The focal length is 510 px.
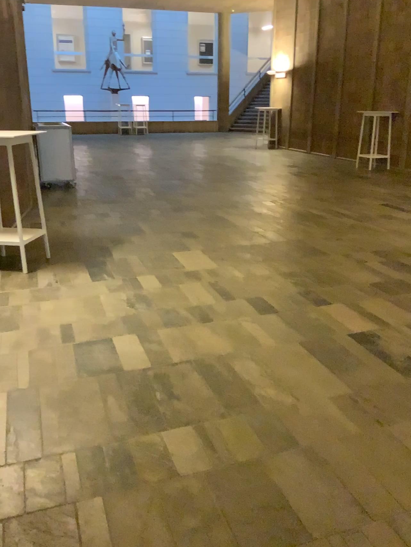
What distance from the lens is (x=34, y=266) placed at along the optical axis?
4552 millimetres

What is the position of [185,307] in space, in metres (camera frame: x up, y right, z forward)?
(-0.25, -0.14, 3.74)

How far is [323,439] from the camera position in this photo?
2339 mm

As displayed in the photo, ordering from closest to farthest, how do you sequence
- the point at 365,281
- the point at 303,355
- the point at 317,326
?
the point at 303,355
the point at 317,326
the point at 365,281

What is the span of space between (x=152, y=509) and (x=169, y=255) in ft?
10.1

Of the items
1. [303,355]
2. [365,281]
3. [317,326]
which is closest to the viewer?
[303,355]

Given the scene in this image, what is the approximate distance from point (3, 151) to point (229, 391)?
3202 mm

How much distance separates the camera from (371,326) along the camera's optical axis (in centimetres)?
346

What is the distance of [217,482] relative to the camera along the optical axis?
2.09 m

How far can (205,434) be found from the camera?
2368 mm

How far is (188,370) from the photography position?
291 centimetres

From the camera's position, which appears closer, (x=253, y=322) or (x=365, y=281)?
(x=253, y=322)

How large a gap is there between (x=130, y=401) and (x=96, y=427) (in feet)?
0.83

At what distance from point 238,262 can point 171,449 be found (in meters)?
2.61

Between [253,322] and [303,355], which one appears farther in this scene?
[253,322]

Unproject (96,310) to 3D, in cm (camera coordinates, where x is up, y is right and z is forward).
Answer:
(-26, -78, 369)

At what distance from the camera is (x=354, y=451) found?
89.1 inches

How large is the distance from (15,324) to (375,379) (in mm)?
2322

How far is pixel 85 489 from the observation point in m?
2.04

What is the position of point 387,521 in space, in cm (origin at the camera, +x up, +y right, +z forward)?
(-91, 67, 192)

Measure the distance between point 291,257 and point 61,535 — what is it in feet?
11.3

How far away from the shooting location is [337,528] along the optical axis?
188cm
